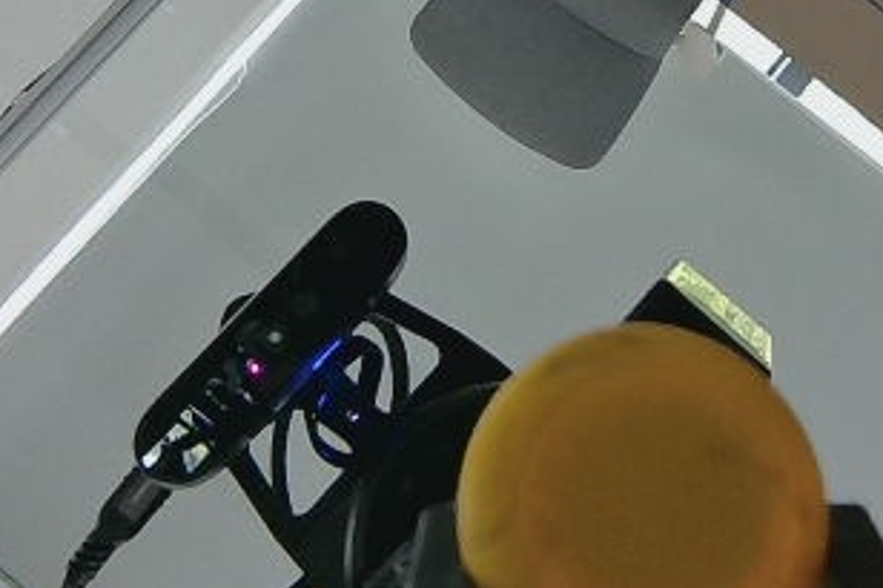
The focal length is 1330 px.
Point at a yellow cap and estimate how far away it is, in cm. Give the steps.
Location: (640, 480)
Edge pixels: (460, 523), (824, 523)
Apparent size = 824 − 460 = 364 px
Actual size ≈ 4.1 cm
Distance = focal length × actual size / apparent size = 1330 × 4.1 / 364 = 15.0 cm
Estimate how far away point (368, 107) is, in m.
2.54
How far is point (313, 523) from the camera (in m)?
0.34
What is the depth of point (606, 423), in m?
0.15
